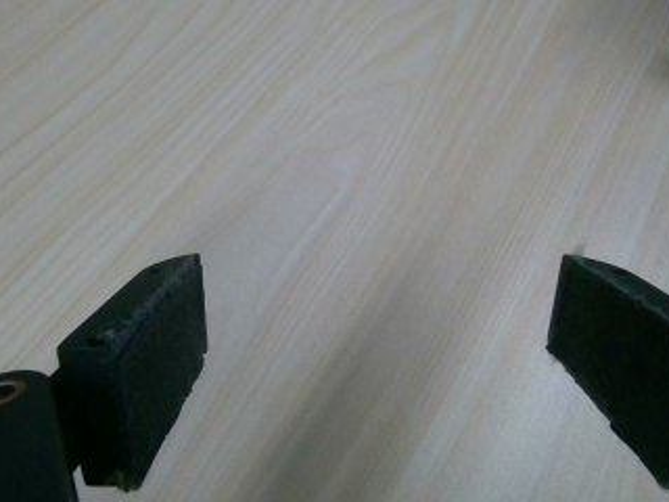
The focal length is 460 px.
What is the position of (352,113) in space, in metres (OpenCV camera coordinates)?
(0.009, -0.067, 0.221)

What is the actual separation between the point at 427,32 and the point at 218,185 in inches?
5.51

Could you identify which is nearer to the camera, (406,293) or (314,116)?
(406,293)

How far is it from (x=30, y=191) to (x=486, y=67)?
8.95 inches

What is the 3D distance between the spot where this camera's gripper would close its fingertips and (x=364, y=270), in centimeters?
7.6

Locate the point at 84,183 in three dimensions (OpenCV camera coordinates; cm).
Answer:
(-11.3, -3.1, 20.5)

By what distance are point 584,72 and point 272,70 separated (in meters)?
0.161

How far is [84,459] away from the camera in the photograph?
6.6cm

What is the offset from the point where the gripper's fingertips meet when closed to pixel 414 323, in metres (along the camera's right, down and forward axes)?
(0.021, 0.021, 0.068)

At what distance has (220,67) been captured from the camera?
0.231 meters

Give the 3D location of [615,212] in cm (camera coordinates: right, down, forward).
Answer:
(12.6, -1.7, 20.2)

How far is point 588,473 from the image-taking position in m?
0.161

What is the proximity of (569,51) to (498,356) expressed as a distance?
0.171m

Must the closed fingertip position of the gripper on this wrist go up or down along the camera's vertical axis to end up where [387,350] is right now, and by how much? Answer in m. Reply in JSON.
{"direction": "down", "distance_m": 0.031}

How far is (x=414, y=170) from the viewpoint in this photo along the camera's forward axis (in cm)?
20.9

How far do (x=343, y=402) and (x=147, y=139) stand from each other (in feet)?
0.491

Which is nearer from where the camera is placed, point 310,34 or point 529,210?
point 529,210

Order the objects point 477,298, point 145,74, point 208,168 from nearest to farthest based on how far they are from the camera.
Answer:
point 477,298 < point 208,168 < point 145,74

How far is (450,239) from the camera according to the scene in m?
0.196

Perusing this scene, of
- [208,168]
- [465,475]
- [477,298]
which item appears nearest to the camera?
[465,475]

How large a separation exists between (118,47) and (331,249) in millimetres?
160

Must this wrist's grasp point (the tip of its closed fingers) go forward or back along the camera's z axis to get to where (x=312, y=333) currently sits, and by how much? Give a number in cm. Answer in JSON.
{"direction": "forward", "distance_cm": 6.6}

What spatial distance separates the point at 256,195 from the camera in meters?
0.203

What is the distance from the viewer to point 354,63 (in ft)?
0.766

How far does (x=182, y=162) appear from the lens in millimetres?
210

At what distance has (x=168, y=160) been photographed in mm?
210
